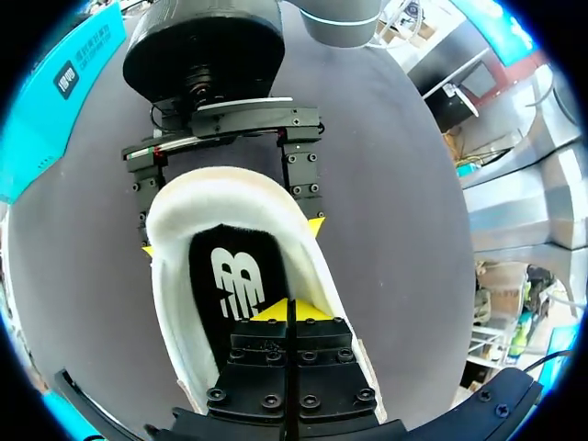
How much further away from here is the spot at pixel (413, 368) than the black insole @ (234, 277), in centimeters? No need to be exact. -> 7 cm
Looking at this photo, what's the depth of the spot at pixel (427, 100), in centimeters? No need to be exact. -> 119 cm
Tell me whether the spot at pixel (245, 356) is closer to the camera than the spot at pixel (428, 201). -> Yes
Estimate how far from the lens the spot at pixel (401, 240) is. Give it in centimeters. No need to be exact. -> 20 cm
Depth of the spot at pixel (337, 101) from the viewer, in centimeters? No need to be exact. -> 21 cm
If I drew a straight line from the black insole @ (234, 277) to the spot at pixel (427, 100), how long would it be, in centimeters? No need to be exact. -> 206 cm
